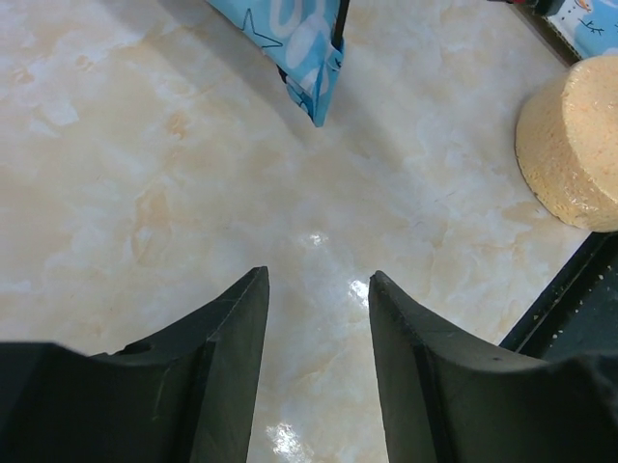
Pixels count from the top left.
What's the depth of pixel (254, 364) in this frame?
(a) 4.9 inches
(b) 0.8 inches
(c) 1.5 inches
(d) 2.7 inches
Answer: (a)
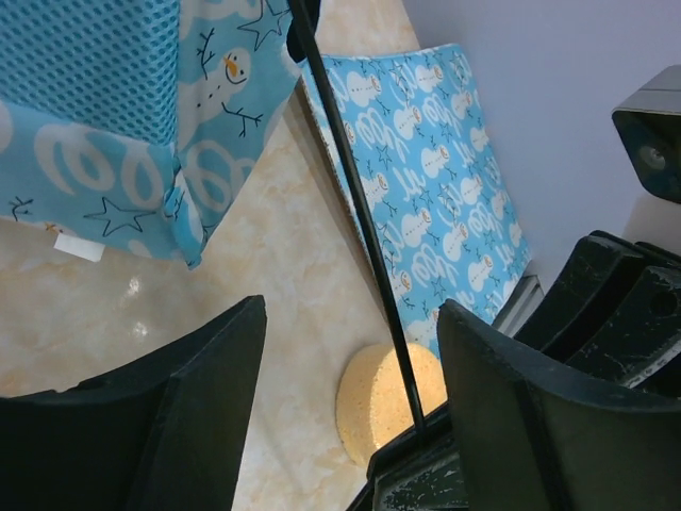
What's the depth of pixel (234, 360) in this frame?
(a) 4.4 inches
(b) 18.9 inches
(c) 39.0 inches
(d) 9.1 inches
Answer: (a)
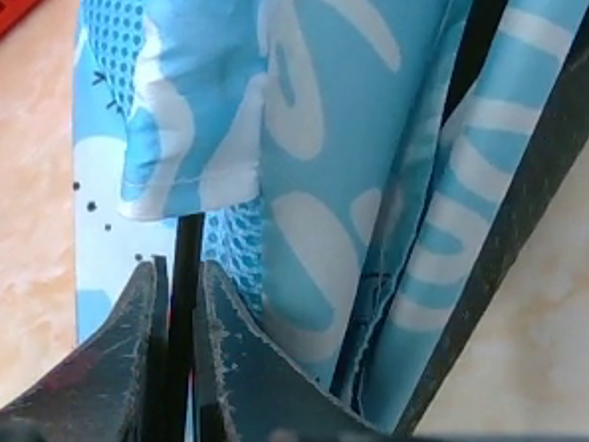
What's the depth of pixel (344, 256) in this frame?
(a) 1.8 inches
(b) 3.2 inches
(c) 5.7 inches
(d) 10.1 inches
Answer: (c)
